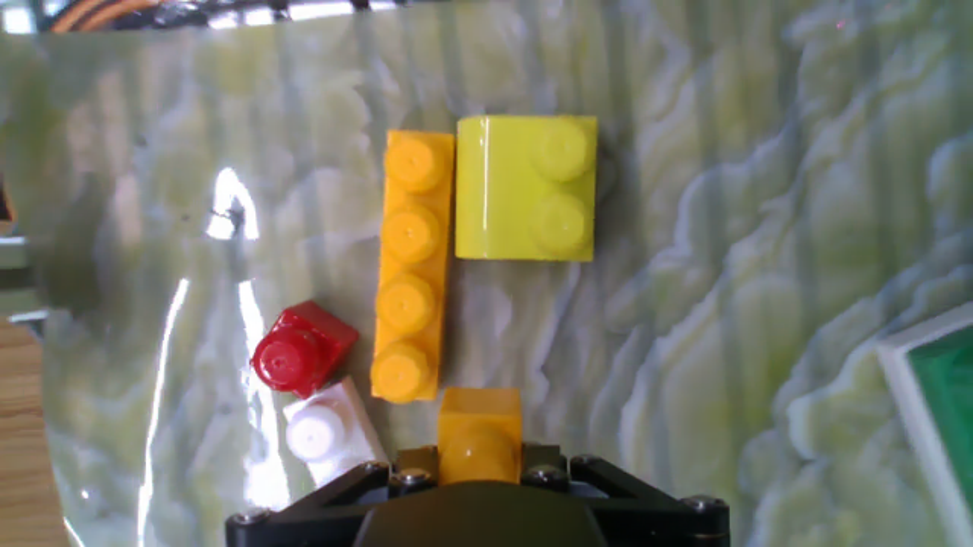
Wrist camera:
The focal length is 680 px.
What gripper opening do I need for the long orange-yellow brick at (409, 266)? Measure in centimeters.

3.1 centimeters.

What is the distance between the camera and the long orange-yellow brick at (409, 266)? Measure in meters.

0.312 meters.

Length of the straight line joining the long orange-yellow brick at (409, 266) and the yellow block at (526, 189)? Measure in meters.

0.064 meters.

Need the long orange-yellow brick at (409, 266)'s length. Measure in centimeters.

11.9 centimeters.

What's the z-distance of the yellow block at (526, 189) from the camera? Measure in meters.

0.297 meters.

